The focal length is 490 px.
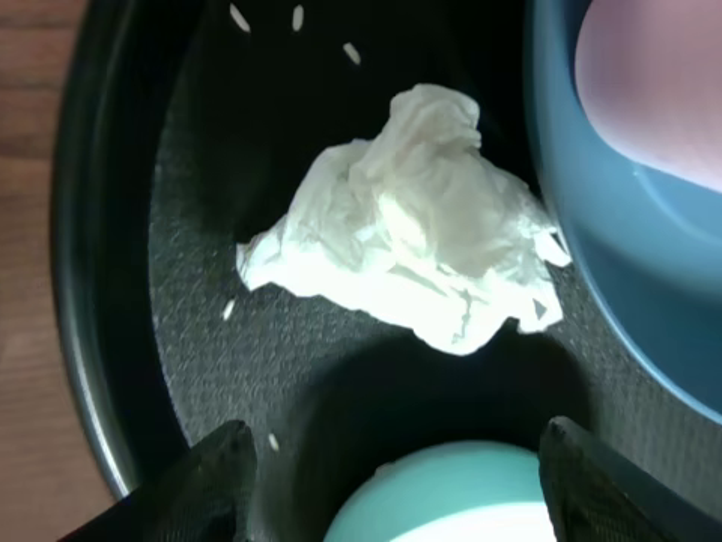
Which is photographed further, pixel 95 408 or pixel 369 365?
pixel 369 365

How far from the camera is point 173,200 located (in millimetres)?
138

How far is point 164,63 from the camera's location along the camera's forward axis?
125 millimetres

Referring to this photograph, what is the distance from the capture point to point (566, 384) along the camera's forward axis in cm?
15.9

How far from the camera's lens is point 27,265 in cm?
14.5

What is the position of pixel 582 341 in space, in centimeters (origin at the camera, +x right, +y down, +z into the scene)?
(7.3, 2.3, 15.5)

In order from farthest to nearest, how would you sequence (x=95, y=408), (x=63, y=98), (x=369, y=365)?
(x=369, y=365), (x=95, y=408), (x=63, y=98)

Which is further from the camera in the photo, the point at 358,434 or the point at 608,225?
the point at 358,434

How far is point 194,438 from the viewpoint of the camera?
0.515 feet

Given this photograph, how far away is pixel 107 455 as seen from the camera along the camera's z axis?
137 mm

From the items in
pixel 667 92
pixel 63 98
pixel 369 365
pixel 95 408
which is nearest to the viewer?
pixel 667 92

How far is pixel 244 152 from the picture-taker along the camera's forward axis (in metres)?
0.135

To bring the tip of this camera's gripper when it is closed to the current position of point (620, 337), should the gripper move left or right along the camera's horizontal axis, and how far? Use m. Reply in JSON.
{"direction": "right", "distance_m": 0.052}

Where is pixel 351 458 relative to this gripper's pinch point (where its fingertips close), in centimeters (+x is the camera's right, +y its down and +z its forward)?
(-1.0, 2.8, 6.6)

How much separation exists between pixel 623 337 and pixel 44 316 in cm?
15.7

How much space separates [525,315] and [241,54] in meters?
0.104

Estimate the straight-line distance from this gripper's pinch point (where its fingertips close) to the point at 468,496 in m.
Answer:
0.040

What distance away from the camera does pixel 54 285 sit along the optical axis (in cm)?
12.3

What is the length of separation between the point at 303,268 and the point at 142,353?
55mm

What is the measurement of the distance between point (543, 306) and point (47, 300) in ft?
0.465

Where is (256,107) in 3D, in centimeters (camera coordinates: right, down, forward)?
(-2.8, -4.4, 13.3)

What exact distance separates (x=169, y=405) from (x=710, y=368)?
6.15 inches

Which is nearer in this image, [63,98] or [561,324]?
[63,98]

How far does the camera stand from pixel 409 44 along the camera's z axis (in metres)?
0.130

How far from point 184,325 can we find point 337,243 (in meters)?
0.057

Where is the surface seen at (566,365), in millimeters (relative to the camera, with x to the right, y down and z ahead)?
(68, 31, 157)

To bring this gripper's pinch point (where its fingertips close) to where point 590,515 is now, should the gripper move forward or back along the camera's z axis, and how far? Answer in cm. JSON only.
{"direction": "back", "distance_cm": 2.3}
